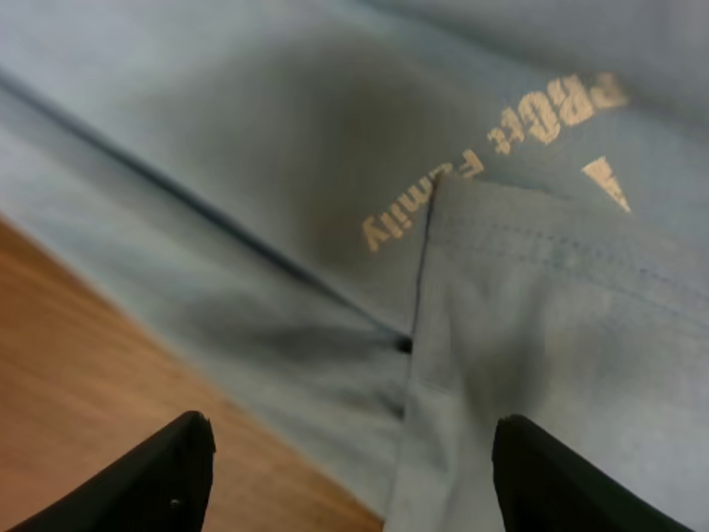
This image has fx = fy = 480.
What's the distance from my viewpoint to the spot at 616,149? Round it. 5 inches
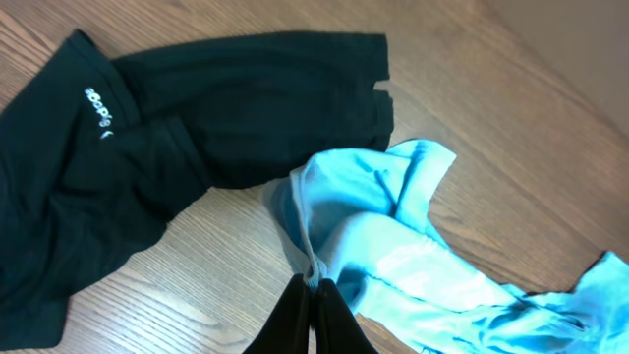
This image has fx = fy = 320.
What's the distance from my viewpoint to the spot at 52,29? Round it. 13 inches
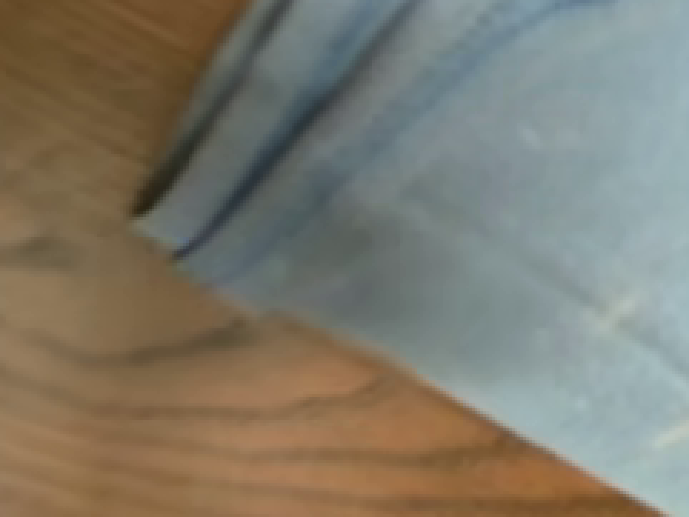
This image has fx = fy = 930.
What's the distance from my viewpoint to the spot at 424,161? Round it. 7 inches
